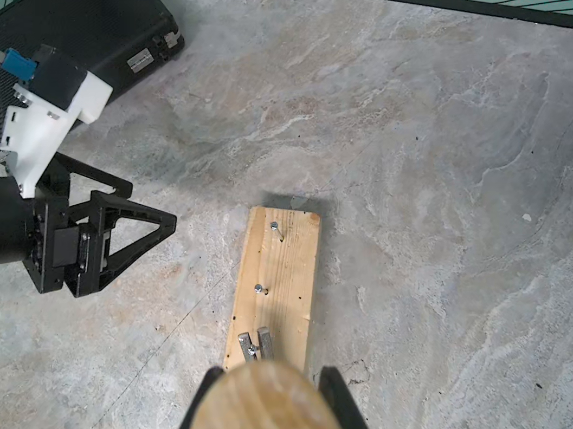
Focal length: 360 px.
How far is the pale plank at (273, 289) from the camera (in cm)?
37.4
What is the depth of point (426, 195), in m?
0.42
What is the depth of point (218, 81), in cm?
51.9
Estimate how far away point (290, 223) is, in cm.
38.7
